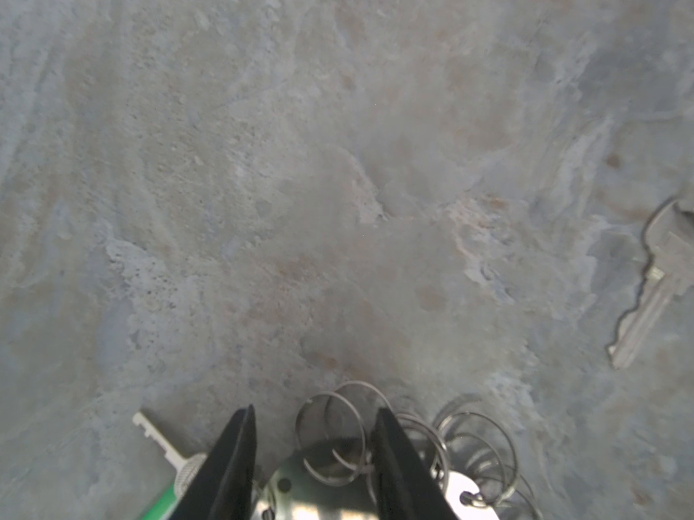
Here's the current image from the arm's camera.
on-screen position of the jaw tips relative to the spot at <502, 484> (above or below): above
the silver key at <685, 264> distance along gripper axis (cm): 2.8
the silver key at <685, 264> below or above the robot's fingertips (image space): above
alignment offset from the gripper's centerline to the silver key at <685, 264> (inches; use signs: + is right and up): [4.5, 1.2]
